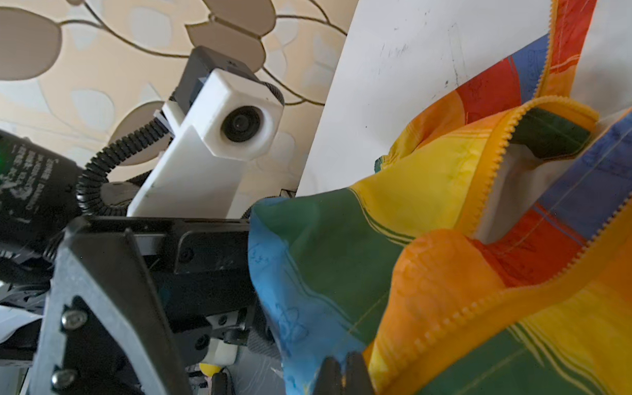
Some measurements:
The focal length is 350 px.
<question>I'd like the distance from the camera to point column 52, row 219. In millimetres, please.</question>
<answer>211</answer>
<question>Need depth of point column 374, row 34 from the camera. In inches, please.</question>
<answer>19.5</answer>
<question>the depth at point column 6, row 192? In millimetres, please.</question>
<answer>197</answer>
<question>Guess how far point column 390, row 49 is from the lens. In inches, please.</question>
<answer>17.7</answer>
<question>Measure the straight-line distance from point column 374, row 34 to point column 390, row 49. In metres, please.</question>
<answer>0.063</answer>
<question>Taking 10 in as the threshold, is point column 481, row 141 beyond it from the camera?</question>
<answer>no</answer>
